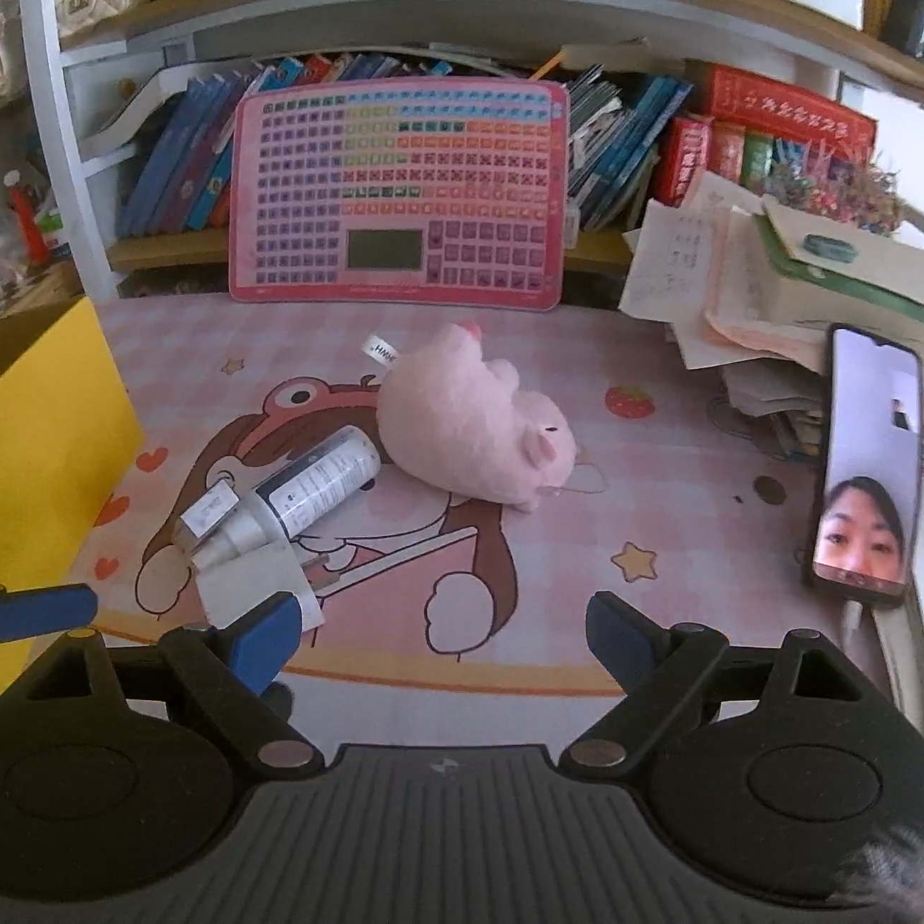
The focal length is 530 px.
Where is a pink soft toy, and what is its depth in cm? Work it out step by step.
Position in the image: (460, 428)
Endpoints: (399, 356), (538, 498)
Size in the image = sqrt((538 - 399)**2 + (498 - 356)**2) = 199 px
True size ~ 10.6 cm
Depth = focal length * true size / size in the image = 530 * 10.6 / 199 = 28.2 cm
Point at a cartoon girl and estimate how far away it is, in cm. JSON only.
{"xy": [424, 544], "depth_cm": 28.2}
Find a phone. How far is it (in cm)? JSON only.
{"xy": [867, 505], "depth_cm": 22.8}
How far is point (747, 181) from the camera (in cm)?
45.9
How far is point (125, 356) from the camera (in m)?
0.430
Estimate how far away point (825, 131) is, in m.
0.364
